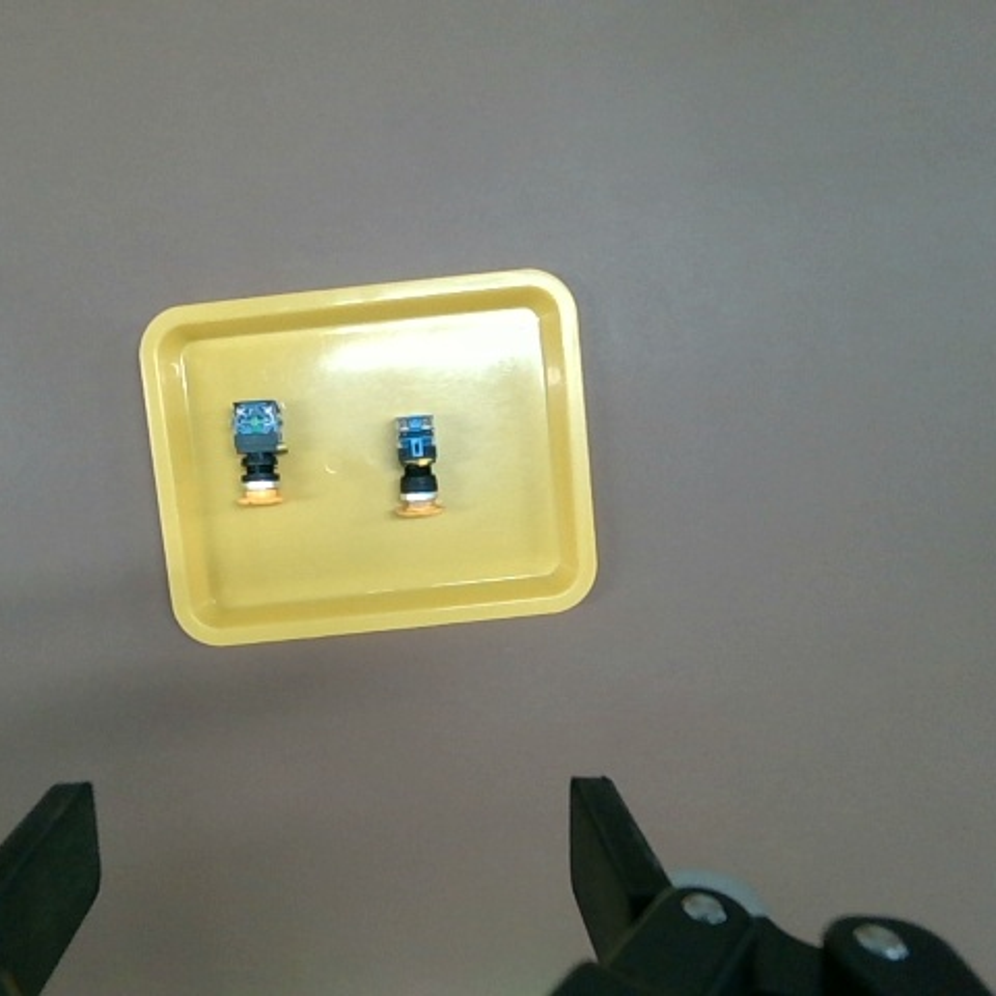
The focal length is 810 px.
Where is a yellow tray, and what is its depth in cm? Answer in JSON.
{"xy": [476, 353], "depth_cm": 63.2}
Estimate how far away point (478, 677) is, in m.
0.655
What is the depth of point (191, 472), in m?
0.642
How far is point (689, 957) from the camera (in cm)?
9.5
